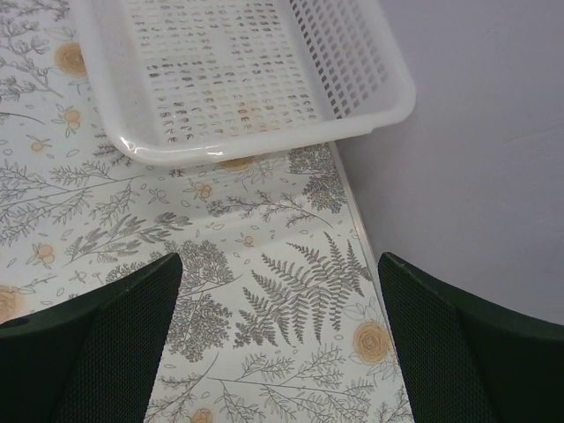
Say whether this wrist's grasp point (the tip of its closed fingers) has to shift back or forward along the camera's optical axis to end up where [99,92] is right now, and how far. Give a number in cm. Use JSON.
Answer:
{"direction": "forward", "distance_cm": 8.3}

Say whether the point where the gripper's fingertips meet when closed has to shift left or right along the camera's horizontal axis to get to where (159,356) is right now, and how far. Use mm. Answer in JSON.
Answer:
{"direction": "left", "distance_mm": 43}

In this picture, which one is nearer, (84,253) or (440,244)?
(84,253)

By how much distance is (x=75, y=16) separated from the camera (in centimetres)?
24.7

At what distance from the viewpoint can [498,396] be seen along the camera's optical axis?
67 millimetres

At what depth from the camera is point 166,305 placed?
0.422ft

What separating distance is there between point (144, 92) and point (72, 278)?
195 millimetres

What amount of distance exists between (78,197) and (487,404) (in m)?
0.33

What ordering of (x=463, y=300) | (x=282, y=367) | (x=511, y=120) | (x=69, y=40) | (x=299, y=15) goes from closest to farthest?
(x=463, y=300) < (x=511, y=120) < (x=282, y=367) < (x=69, y=40) < (x=299, y=15)

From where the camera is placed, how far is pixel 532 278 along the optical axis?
255 millimetres

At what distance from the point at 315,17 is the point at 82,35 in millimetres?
264

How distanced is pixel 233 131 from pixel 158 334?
281mm

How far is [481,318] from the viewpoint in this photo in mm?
78

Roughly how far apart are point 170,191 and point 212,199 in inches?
1.61

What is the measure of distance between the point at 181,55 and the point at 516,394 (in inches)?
16.13

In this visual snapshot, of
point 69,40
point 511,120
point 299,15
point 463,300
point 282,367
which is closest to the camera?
point 463,300

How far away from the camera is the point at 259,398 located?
302 millimetres

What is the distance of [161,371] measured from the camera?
0.941 feet

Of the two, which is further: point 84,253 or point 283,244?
point 283,244

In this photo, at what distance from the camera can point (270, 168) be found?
370mm

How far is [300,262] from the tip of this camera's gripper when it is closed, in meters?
0.20

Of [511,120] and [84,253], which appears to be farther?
[84,253]

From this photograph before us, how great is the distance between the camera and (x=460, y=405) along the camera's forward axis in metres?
0.08

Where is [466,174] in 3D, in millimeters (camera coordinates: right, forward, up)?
(155, 289, 35)

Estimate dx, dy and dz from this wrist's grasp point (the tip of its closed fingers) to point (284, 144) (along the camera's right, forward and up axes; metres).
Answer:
(0.003, 0.124, 0.075)

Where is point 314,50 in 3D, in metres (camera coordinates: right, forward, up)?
(0.038, 0.414, 0.198)

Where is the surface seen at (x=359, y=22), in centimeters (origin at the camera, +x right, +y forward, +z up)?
(7.9, 34.9, 19.6)
